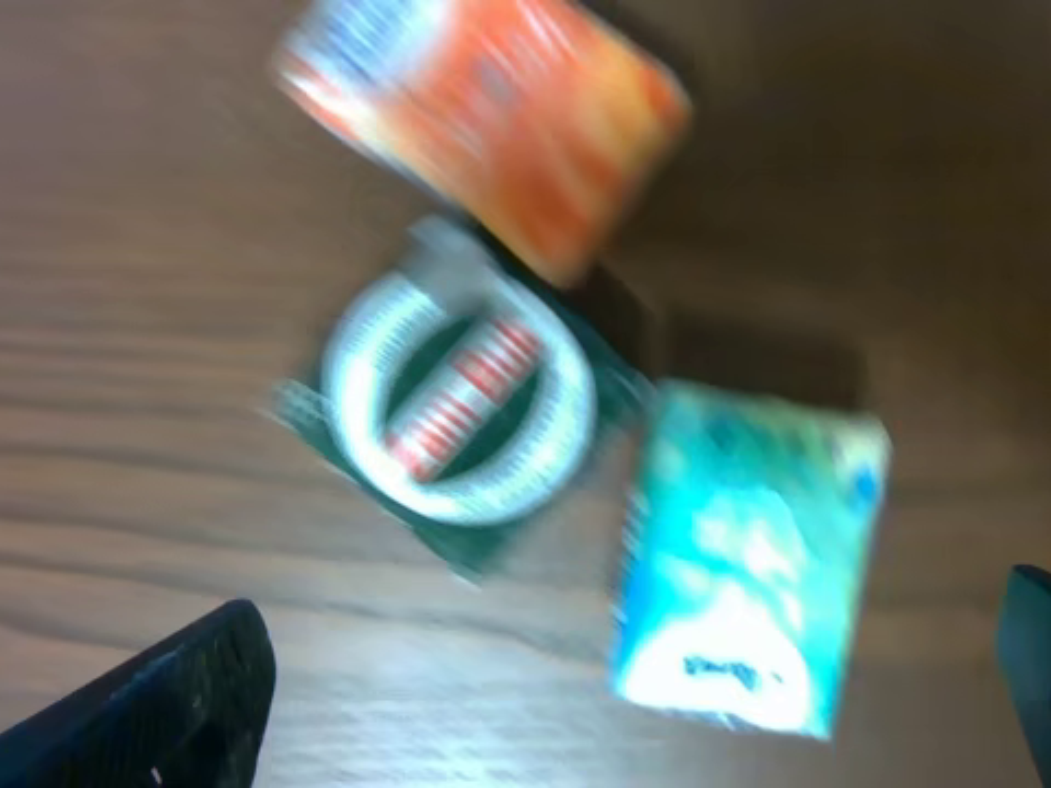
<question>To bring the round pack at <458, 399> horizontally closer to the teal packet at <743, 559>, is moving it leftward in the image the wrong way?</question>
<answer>Yes.</answer>
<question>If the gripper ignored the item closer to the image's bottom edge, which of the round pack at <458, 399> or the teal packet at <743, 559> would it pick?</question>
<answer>The round pack.</answer>
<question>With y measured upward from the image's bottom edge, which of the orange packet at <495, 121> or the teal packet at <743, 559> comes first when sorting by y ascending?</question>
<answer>The teal packet.</answer>
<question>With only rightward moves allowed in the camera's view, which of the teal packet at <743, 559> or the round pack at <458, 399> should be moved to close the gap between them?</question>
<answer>The round pack.</answer>
